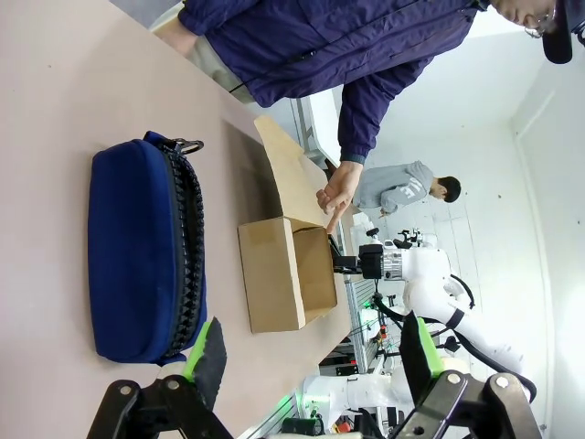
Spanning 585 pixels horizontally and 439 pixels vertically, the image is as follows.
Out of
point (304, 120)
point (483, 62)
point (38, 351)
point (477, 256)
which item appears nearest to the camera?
point (38, 351)

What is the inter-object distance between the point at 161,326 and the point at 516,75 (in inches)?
119.01

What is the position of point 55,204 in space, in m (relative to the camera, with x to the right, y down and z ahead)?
(-0.215, -0.018, 0.247)

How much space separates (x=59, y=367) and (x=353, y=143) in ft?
2.573

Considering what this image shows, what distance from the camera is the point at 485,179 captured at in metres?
3.128

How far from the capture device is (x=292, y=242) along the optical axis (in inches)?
20.93

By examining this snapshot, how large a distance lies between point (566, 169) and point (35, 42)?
3249 mm

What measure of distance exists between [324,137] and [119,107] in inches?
42.50

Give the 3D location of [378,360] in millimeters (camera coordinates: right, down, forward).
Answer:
(637, 1006, 2256)

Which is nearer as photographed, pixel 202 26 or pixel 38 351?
pixel 38 351

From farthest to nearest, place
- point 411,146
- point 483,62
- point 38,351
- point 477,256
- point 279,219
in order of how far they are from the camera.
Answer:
point 411,146
point 477,256
point 483,62
point 279,219
point 38,351

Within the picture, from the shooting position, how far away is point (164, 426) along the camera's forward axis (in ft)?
0.319

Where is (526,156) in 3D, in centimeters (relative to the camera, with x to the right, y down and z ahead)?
(248.2, -71.8, 286.8)

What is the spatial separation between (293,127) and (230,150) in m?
1.126

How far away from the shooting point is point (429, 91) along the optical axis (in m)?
2.401

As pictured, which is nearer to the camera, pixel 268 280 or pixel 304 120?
pixel 268 280

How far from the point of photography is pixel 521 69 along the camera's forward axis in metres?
2.026

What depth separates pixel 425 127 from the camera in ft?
10.225

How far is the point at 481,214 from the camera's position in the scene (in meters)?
3.133

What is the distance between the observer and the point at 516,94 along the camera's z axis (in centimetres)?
242.2

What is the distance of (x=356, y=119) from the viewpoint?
81.3cm

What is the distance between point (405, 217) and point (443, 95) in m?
1.385

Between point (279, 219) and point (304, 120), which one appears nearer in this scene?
point (279, 219)
